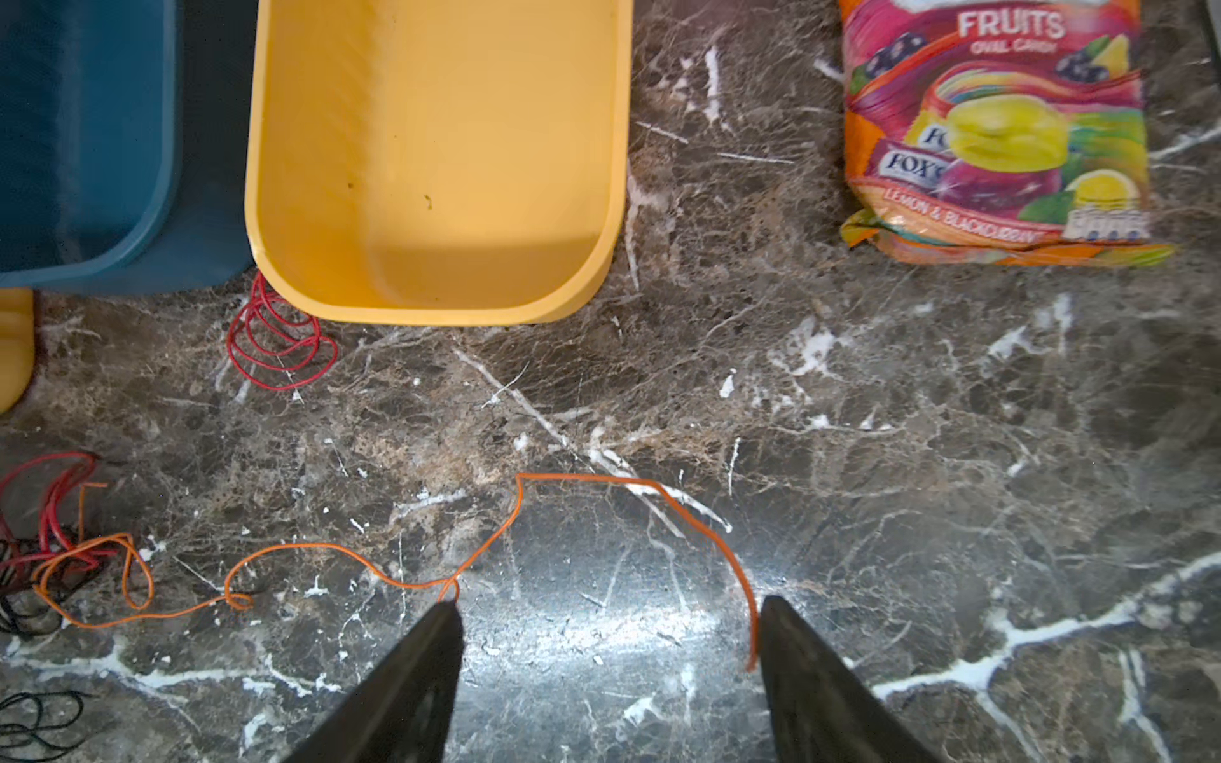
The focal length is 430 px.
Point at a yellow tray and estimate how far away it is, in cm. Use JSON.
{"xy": [439, 165], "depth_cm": 24.0}
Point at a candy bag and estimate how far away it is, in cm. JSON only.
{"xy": [998, 163], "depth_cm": 18.2}
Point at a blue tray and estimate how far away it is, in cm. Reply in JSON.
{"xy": [124, 77], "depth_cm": 26.6}
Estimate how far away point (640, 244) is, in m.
0.230
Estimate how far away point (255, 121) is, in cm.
18.1
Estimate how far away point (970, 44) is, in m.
0.185
